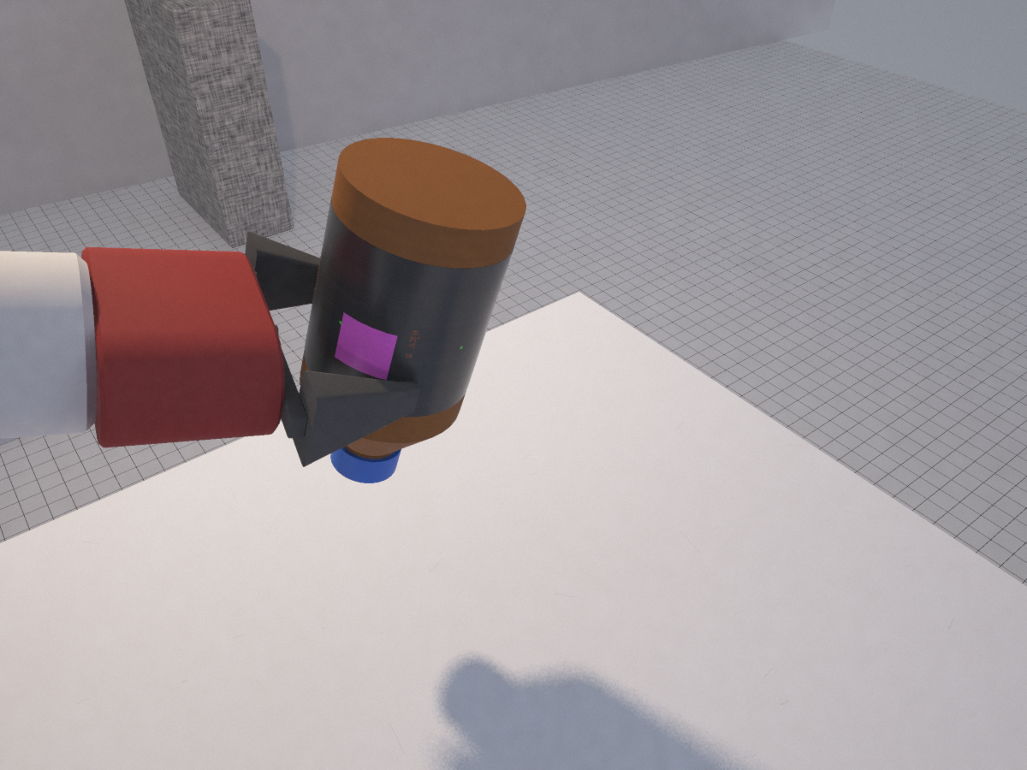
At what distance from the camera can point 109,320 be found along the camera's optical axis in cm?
25.8

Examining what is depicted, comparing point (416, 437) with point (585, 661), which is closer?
point (416, 437)

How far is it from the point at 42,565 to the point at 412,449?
0.207 metres

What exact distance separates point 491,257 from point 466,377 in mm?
58

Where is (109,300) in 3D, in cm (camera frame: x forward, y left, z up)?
(26.6, 13.0, 2.7)

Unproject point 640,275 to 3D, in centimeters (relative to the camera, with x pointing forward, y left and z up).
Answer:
(243.5, -37.5, 32.2)

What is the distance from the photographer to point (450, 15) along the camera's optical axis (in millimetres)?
3202

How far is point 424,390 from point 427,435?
0.026 metres

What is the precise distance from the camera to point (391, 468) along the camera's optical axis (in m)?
0.366

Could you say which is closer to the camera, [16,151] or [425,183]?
[425,183]

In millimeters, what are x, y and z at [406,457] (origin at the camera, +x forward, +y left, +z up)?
(499, 65, -44)

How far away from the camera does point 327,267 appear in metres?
0.297

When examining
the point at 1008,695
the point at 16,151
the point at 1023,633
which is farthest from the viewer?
the point at 16,151

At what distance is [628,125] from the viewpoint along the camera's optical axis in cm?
332.9

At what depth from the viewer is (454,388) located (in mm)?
324

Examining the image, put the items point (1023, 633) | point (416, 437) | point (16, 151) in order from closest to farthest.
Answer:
point (416, 437) → point (1023, 633) → point (16, 151)

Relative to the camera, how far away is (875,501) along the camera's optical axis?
1.536ft

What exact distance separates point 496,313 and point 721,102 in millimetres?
1846

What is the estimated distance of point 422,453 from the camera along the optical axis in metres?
0.502

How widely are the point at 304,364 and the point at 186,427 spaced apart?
7.0cm

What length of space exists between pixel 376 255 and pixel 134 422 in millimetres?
93

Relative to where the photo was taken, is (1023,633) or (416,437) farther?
(1023,633)

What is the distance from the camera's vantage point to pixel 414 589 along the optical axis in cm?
42.3
